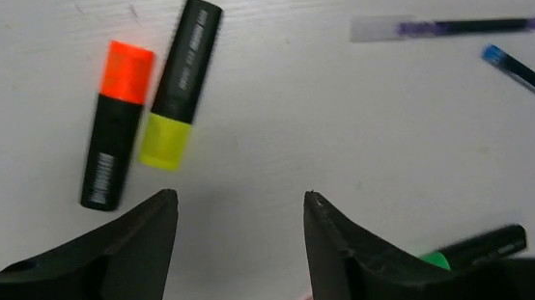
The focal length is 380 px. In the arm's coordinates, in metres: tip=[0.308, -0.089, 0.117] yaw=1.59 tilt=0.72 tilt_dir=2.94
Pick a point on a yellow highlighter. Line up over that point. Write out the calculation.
Yellow highlighter: at (177, 98)
Going straight down, the gripper lands at: (216, 151)
Error right in the picture ~ -0.024 m
Error up in the picture ~ 0.036 m
Picture right, in the arm's axes = (cos(yaw), sin(yaw)) = (cos(1.59), sin(1.59)) = (-0.019, 1.000)
Picture up, in the arm's axes = (-sin(yaw), cos(yaw)) = (-1.000, -0.019)
Move = error right * picture right + error up * picture up = -0.024 * (-0.019, 1.000) + 0.036 * (-1.000, -0.019) = (-0.036, -0.025) m
Goal = tip + move = (0.308, -0.089) + (-0.036, -0.025) = (0.272, -0.114) m
Distance to move = sqrt((-0.036)**2 + (-0.025)**2) = 0.044 m
Already lined up (within 0.02 m)? 0.044 >= 0.02, so no
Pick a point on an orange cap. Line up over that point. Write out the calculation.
Orange cap: at (127, 70)
Going straight down, the gripper lands at: (216, 151)
Error right in the picture ~ -0.052 m
Error up in the picture ~ 0.053 m
Picture right, in the arm's axes = (cos(yaw), sin(yaw)) = (cos(1.59), sin(1.59)) = (-0.019, 1.000)
Picture up, in the arm's axes = (-sin(yaw), cos(yaw)) = (-1.000, -0.019)
Move = error right * picture right + error up * picture up = -0.052 * (-0.019, 1.000) + 0.053 * (-1.000, -0.019) = (-0.052, -0.053) m
Goal = tip + move = (0.308, -0.089) + (-0.052, -0.053) = (0.256, -0.142) m
Distance to move = sqrt((-0.052)**2 + (-0.053)**2) = 0.074 m
Already lined up (within 0.02 m)? 0.074 >= 0.02, so no
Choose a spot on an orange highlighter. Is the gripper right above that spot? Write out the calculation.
Orange highlighter: at (121, 98)
Going straight down, the gripper lands at: (216, 151)
Error right in the picture ~ -0.056 m
Error up in the picture ~ 0.037 m
Picture right, in the arm's axes = (cos(yaw), sin(yaw)) = (cos(1.59), sin(1.59)) = (-0.019, 1.000)
Picture up, in the arm's axes = (-sin(yaw), cos(yaw)) = (-1.000, -0.019)
Move = error right * picture right + error up * picture up = -0.056 * (-0.019, 1.000) + 0.037 * (-1.000, -0.019) = (-0.036, -0.057) m
Goal = tip + move = (0.308, -0.089) + (-0.036, -0.057) = (0.272, -0.146) m
Distance to move = sqrt((-0.036)**2 + (-0.057)**2) = 0.067 m
Lined up (within 0.02 m)? 0.067 >= 0.02, so no
